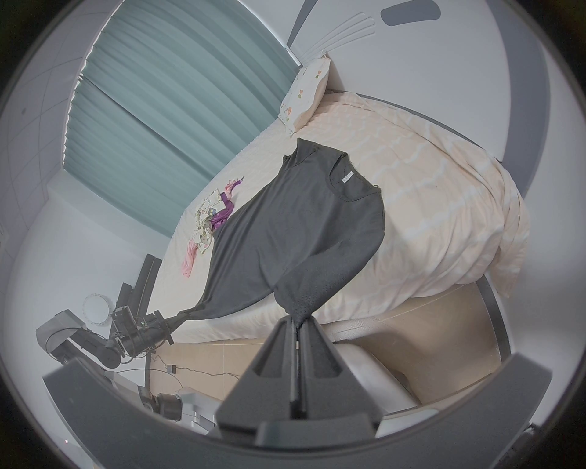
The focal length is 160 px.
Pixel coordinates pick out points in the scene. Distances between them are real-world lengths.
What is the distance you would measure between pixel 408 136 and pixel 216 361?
1.524m

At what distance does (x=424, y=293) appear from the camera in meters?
0.269

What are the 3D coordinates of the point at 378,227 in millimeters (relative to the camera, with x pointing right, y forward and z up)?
(142, 240, 12)

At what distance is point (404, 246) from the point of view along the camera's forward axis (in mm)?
215

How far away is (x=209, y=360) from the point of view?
917mm

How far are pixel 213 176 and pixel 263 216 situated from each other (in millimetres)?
1756

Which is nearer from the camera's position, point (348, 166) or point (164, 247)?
point (348, 166)

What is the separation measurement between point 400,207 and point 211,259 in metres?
0.637

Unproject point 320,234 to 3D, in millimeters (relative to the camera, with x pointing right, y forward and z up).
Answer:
(58, 319, 1)

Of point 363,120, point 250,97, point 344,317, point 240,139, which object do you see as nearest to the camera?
point 344,317

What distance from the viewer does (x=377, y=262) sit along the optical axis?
235mm

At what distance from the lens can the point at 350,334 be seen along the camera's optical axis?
55.7cm

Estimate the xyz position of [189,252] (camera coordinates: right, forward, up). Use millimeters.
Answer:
(-532, 729, -89)

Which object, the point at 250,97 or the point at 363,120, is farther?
the point at 250,97

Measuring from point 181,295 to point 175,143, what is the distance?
1.757 metres

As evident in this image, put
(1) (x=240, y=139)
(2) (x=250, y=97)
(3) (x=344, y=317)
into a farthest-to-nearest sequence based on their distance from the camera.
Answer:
(1) (x=240, y=139) > (2) (x=250, y=97) > (3) (x=344, y=317)

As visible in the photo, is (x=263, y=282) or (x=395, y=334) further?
(x=395, y=334)

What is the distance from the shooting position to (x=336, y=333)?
59.2 centimetres

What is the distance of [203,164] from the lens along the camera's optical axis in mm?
1688

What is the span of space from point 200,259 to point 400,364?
92.5cm

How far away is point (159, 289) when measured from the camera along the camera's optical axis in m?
0.971

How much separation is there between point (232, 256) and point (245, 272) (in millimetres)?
101

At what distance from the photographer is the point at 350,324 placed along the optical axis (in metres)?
0.581
